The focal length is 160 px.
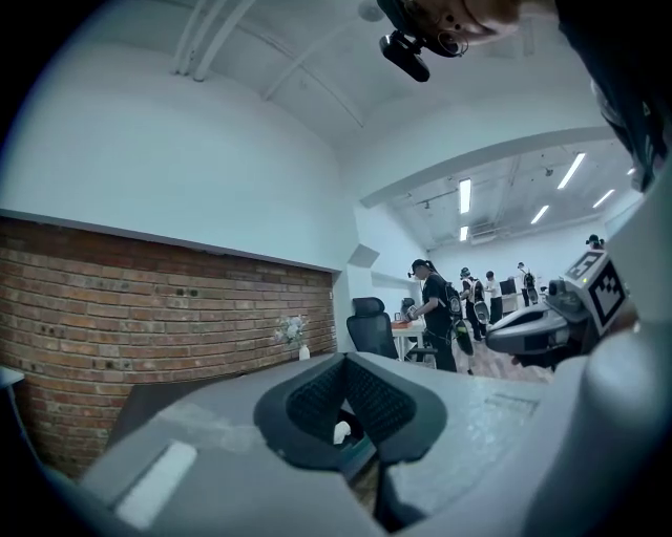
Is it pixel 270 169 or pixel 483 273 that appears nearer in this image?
pixel 270 169

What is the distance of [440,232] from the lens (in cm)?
434.9

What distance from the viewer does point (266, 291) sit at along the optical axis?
3.119 ft

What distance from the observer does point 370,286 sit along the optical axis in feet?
5.160

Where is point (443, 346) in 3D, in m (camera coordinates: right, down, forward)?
(1.065, 0.774, 1.341)

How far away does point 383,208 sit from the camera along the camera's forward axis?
108.79 inches

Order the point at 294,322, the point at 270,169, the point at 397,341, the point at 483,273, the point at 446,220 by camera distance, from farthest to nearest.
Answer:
the point at 483,273
the point at 446,220
the point at 397,341
the point at 270,169
the point at 294,322

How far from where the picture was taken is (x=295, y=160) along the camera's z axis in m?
1.202

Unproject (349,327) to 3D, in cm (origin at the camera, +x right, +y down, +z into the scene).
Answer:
(7.8, 41.9, 111.3)

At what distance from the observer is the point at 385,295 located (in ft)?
7.655

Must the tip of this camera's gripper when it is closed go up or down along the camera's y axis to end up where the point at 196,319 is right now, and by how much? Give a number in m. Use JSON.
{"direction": "down", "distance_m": 0.189}

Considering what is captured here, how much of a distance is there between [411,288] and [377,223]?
1.997 metres

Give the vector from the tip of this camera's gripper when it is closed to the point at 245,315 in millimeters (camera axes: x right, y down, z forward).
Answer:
(-541, 203, 703)

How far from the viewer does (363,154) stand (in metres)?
1.512

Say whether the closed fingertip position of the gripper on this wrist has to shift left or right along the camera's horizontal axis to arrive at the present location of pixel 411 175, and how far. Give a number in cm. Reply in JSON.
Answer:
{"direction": "right", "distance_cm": 62.4}

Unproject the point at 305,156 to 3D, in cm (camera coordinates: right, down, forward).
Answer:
(-32.0, -109.7, 131.4)

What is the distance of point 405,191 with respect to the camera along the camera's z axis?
4.533 ft

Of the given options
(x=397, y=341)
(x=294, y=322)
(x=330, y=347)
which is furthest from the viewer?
(x=397, y=341)

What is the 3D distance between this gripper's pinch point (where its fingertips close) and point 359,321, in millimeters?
1145

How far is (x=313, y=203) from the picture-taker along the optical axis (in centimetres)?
127.4

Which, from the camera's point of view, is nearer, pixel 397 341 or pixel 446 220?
pixel 397 341

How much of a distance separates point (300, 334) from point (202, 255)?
27.11 inches

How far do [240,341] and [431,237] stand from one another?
5502 mm

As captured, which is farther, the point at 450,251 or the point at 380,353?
the point at 450,251

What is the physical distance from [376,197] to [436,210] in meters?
2.732

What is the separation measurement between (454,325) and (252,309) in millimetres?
1797

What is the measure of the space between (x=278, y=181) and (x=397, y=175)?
3.328ft
